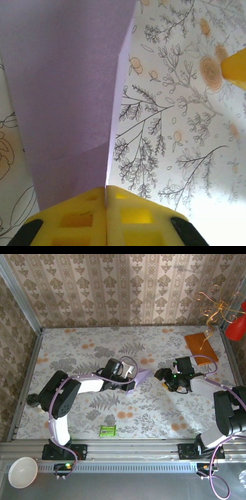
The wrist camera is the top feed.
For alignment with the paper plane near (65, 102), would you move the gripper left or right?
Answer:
left
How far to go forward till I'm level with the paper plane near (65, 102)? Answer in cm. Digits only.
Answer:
4.0
